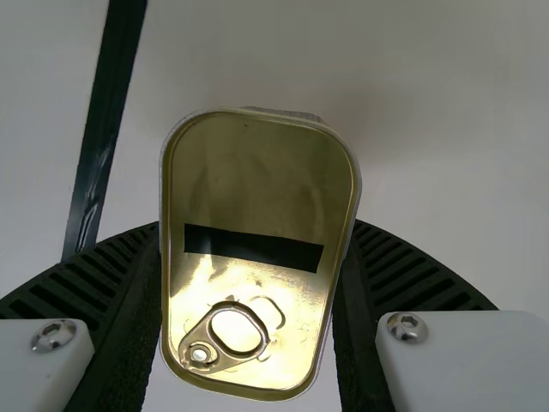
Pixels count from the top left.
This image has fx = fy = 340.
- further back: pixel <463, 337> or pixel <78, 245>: Pixel <78, 245>
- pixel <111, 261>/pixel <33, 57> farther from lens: Pixel <33, 57>
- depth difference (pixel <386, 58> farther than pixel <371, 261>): 66 millimetres
